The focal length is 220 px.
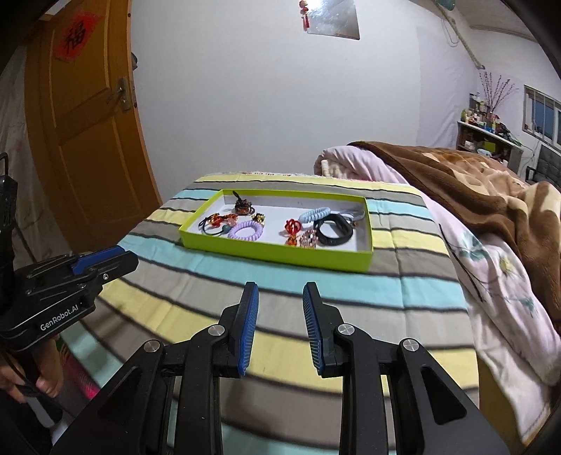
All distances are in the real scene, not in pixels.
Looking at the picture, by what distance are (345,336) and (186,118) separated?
143.7 cm

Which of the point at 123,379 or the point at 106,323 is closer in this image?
the point at 123,379

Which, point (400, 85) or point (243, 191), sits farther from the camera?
point (400, 85)

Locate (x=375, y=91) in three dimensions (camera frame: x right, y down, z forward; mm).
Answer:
(711, -1053, 1207)

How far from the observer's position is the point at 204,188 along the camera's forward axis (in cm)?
51.7

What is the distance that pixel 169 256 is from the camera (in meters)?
0.31

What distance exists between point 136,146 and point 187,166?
0.48 m

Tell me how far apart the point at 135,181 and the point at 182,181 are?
1.417 feet

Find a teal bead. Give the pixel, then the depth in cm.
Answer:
[226,229], 34.1 cm

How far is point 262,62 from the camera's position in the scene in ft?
3.31

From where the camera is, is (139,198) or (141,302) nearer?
(141,302)

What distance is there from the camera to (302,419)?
0.418ft

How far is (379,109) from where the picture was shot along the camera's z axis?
1.29m

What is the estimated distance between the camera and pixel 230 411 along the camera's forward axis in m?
0.14

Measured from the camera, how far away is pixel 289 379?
0.16 metres

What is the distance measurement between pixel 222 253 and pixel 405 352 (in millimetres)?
279

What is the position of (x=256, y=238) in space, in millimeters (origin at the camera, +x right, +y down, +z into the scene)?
(-34, 5, 328)

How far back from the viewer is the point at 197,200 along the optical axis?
467 mm
